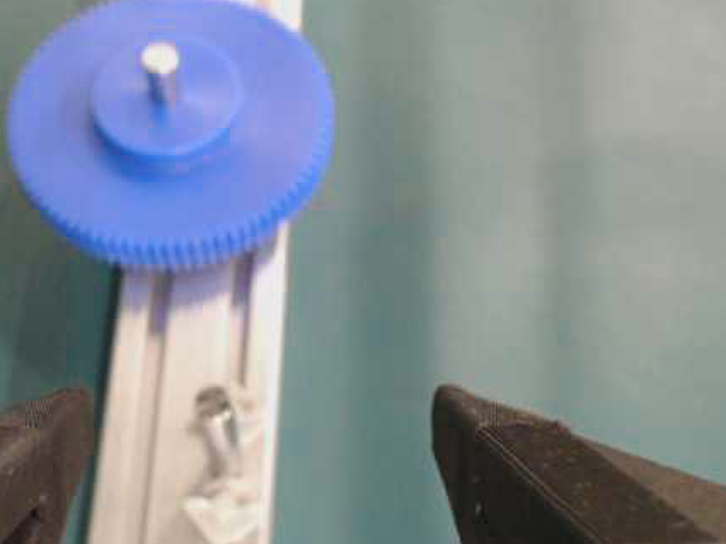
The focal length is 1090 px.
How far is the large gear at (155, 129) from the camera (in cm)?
41.6
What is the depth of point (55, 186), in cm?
40.1
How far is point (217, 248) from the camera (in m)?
0.395
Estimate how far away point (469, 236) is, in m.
0.450
